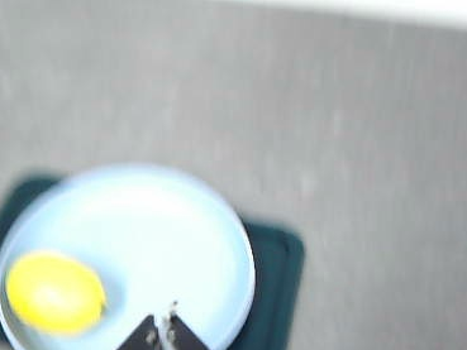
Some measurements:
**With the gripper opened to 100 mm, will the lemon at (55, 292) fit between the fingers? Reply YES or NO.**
YES.

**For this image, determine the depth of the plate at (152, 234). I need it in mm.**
476

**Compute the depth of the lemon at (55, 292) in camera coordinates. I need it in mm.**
394

